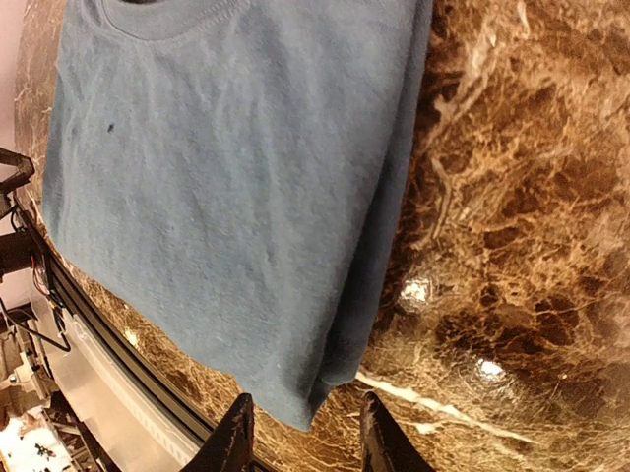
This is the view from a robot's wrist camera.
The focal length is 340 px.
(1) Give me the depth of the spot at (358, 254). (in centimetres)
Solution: 9.8 centimetres or so.
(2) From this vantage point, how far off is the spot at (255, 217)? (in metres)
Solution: 0.108 metres or so.
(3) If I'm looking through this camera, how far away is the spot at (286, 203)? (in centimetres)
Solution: Roughly 9.7 centimetres.
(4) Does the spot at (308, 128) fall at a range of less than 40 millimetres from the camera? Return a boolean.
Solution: false
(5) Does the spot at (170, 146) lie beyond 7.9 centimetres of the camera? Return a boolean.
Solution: true
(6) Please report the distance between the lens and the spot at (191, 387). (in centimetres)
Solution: Close to 21.6 centimetres.
